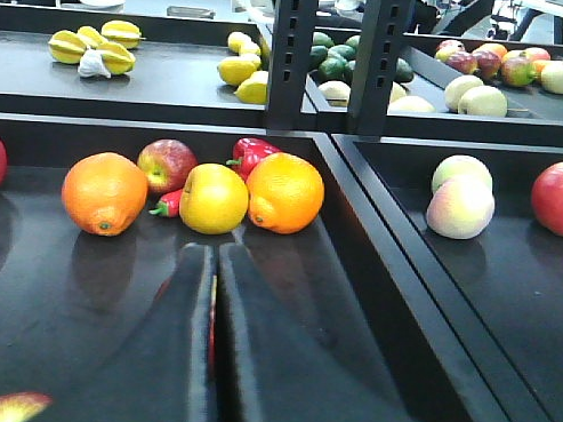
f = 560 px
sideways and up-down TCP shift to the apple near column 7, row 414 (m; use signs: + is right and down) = [-0.118, 0.190]
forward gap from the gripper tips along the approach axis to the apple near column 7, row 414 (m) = 0.149
